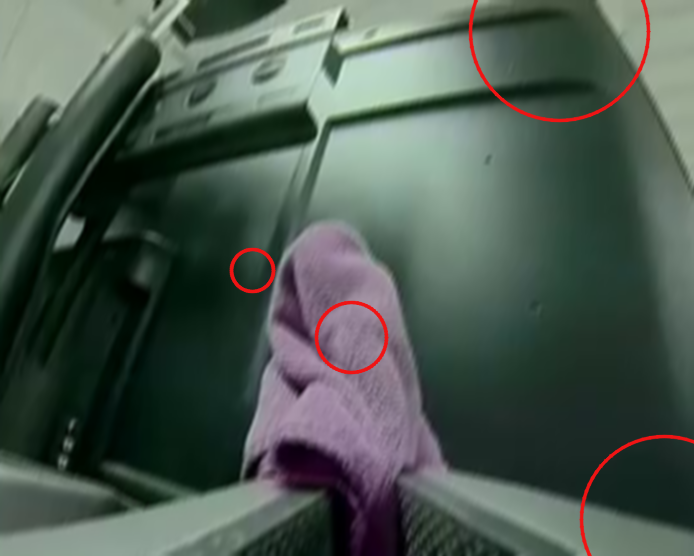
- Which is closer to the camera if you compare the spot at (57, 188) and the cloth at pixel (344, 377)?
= cloth at pixel (344, 377)
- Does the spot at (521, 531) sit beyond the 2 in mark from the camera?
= Yes
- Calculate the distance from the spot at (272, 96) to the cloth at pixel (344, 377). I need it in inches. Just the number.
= 7.8
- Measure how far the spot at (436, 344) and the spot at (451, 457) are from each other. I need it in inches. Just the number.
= 2.5
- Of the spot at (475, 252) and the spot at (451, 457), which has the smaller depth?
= spot at (451, 457)
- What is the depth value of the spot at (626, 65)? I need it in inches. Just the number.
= 9.8
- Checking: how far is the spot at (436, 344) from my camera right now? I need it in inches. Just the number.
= 8.0
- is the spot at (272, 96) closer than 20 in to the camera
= Yes
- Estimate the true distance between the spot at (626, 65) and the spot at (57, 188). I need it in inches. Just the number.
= 18.4
